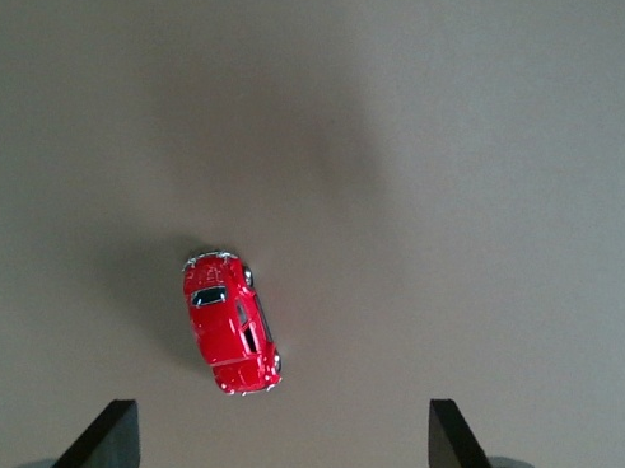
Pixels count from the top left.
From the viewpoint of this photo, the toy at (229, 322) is 32.8 cm away.
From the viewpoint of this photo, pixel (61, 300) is 38.0 cm away.
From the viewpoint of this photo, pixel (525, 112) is 30.5 cm away.
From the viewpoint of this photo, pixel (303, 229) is 34.4 cm away.
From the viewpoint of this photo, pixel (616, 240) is 32.4 cm away.
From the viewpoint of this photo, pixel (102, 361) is 39.4 cm away.
